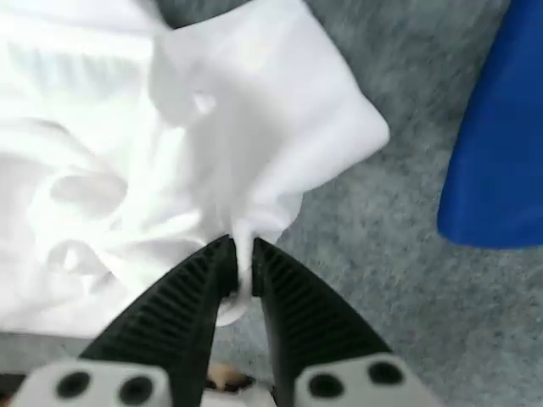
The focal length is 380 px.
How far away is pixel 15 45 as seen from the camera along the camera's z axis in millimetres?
135

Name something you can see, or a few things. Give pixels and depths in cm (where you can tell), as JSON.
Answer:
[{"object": "blue shirt", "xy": [501, 153], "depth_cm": 14.3}, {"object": "white shirt", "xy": [127, 153]}]

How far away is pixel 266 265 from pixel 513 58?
10.5cm

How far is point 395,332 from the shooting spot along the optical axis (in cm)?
23.3

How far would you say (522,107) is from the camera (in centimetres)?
13.4

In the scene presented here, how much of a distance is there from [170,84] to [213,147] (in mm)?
27

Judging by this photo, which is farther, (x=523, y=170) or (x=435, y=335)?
(x=435, y=335)

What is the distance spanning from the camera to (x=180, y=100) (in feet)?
0.46

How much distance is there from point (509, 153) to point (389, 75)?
0.05 metres

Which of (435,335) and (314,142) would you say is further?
(435,335)

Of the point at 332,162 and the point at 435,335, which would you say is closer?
the point at 332,162

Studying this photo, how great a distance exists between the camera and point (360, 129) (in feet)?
0.47

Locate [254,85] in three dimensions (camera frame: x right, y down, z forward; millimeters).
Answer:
(-4, -42, 143)

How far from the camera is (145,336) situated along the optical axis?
0.09 m

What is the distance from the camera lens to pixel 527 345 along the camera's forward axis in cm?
23.2

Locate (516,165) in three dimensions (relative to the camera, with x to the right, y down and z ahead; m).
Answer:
(0.093, -0.012, 0.145)

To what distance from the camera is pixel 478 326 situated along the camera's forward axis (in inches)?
8.86
